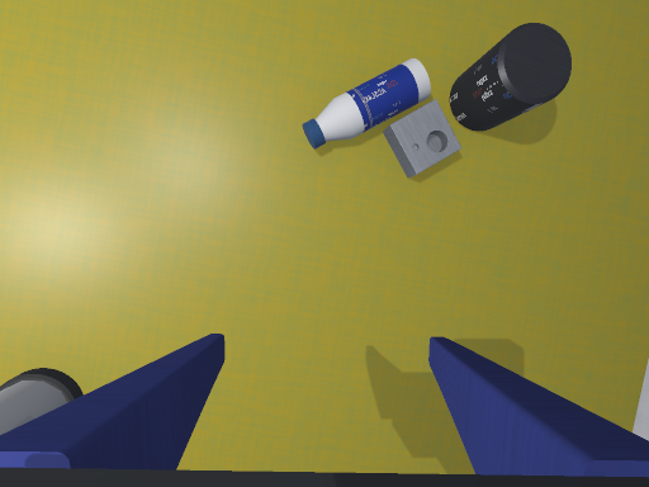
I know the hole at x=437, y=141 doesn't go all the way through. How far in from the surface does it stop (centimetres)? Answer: 1.7 centimetres.
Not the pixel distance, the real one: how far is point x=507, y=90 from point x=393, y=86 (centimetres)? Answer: 11.1 centimetres.
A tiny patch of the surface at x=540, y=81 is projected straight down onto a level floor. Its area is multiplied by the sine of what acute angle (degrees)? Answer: 90°.
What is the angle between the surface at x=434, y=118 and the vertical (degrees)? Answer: 90°.
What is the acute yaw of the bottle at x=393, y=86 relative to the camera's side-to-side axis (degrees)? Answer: 28°.
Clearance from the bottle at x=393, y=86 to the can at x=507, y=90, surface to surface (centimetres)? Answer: 3.4 centimetres.
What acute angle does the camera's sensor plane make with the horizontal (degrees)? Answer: 6°.
